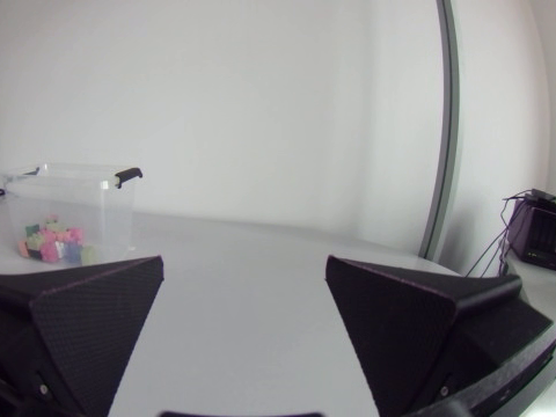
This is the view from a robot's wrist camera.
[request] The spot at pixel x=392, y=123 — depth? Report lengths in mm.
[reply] 803 millimeters.
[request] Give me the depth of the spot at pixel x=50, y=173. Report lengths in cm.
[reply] 44.1 centimeters.
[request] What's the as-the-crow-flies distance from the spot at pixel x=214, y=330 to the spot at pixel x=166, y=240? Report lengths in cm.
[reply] 33.7 centimeters.
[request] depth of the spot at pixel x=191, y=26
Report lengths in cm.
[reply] 64.2 centimeters.
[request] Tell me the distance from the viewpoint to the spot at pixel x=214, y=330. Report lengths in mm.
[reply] 327 millimeters.
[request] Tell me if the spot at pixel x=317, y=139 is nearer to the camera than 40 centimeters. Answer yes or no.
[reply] No.
